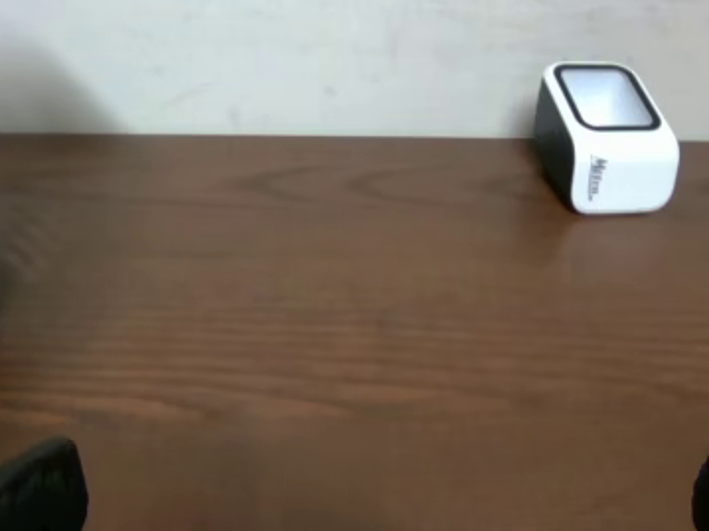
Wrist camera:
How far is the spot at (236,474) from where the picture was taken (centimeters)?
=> roughly 29.3 cm
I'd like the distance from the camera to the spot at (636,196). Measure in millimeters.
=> roughly 493 mm
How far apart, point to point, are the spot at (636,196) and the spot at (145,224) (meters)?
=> roughly 0.373 m
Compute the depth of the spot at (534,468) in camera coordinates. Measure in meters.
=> roughly 0.299 m
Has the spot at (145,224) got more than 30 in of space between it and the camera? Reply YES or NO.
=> NO
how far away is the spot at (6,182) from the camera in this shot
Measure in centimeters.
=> roughly 51.1 cm
